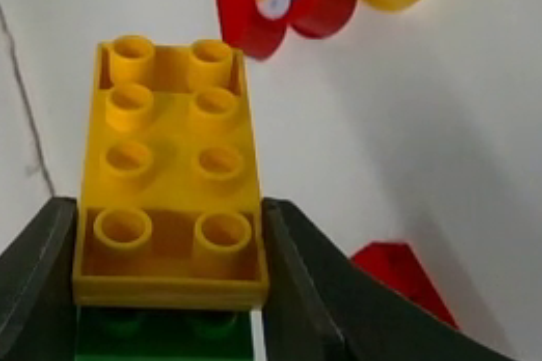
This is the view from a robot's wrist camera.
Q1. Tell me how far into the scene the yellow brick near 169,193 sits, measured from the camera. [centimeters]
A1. 14.2 centimeters

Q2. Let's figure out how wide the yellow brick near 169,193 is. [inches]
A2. 1.2 inches

